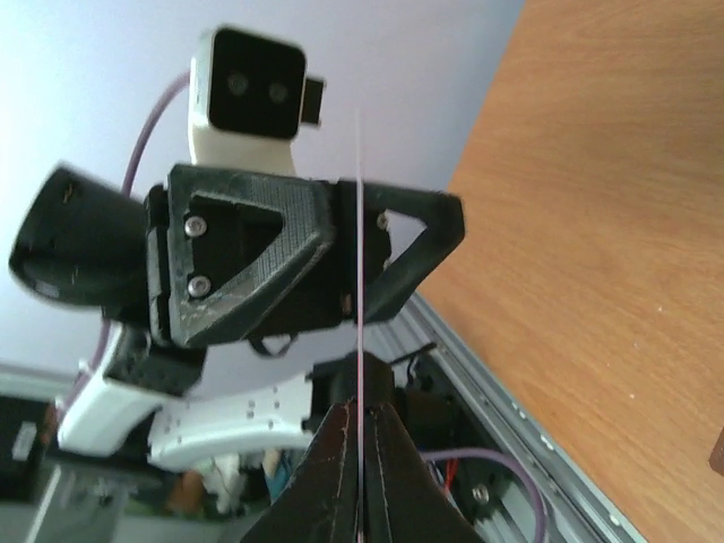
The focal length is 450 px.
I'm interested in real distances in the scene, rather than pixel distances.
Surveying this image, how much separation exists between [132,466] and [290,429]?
178 millimetres

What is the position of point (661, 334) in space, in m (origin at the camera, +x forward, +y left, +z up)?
(0.286, -0.196, -0.043)

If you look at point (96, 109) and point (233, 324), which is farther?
point (96, 109)

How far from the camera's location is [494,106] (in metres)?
0.562

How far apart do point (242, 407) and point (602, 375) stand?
0.314 metres

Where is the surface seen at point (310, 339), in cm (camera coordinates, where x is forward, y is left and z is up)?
(75.8, 8.2, -12.2)

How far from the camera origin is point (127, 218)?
0.748ft

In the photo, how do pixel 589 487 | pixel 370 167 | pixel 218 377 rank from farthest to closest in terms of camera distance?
pixel 218 377 > pixel 370 167 > pixel 589 487

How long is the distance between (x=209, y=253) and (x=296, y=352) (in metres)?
0.628

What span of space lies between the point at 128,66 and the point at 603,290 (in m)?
0.568

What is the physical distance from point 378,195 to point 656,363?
234 mm

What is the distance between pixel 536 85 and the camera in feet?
1.598

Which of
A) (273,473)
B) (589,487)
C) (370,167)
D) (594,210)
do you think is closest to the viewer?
(589,487)

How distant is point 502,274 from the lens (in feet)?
1.496

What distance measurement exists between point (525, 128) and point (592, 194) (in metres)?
0.146

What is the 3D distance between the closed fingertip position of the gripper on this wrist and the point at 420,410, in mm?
348

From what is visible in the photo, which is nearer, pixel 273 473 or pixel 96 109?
pixel 96 109

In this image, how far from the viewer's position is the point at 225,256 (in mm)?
156

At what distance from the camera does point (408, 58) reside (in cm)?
62.4

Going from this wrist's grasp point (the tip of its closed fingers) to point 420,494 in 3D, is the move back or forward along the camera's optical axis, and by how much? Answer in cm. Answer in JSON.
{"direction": "back", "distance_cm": 3.8}

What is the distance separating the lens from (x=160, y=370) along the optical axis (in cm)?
28.4

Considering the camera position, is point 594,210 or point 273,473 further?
point 273,473

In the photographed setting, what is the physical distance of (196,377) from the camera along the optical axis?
0.287m

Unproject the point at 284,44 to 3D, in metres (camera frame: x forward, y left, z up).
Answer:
(0.191, 0.032, 0.097)

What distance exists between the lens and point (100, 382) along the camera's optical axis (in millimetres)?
324

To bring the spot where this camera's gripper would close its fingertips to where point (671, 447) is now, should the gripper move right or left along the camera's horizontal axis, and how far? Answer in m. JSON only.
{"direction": "right", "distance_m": 0.186}

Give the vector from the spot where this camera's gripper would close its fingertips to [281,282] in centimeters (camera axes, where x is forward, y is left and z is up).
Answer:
(3.1, 2.3, 3.0)
